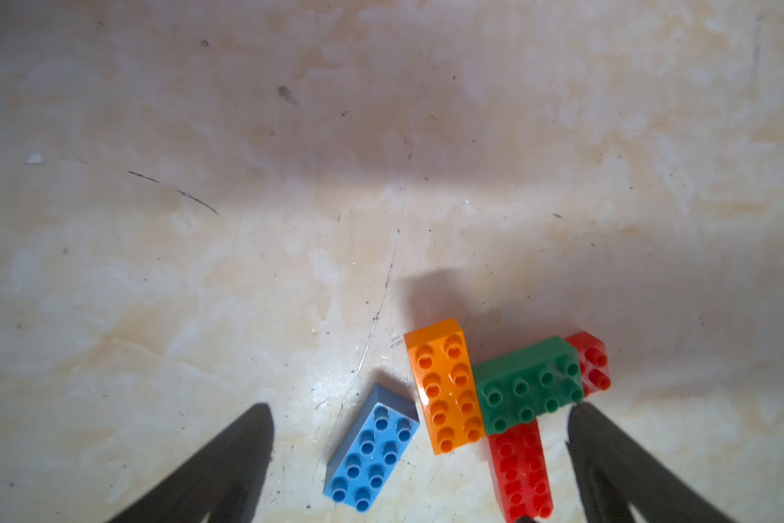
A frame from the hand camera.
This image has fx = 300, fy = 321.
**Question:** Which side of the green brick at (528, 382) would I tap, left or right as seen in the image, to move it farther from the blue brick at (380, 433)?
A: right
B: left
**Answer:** B

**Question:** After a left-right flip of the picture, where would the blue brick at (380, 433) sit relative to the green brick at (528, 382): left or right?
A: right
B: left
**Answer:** A

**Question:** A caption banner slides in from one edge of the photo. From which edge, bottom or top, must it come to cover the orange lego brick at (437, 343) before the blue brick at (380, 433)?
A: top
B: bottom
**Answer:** A

